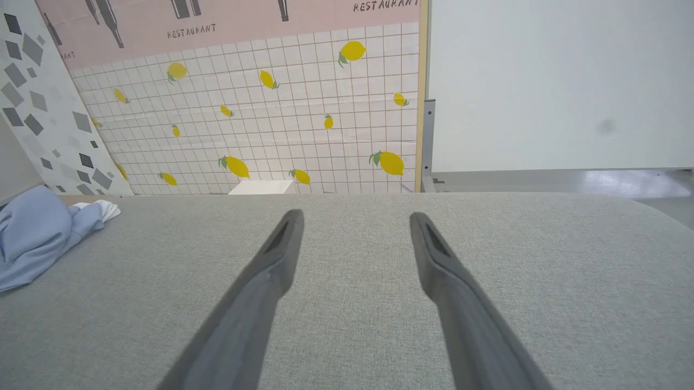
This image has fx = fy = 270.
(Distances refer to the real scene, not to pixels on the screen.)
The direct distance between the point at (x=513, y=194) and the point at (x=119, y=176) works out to 148 centimeters.
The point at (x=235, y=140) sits 98 centimeters from the camera.
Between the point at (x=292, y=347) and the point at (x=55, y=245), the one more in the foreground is the point at (x=292, y=347).
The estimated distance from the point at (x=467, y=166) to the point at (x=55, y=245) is 115 centimeters.
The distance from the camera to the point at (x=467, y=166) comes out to 107 centimeters.
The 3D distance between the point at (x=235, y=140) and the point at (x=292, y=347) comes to 90 centimeters.
